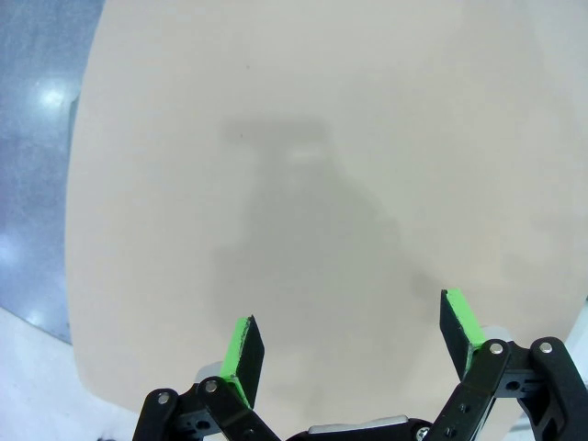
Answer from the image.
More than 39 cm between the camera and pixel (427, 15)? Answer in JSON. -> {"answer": false}
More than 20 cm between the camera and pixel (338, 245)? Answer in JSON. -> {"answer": true}
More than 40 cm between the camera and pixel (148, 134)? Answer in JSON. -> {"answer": false}
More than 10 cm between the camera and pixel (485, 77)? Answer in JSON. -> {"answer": true}
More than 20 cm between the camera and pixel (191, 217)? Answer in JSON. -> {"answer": true}
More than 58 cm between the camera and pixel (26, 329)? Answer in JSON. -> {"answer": true}
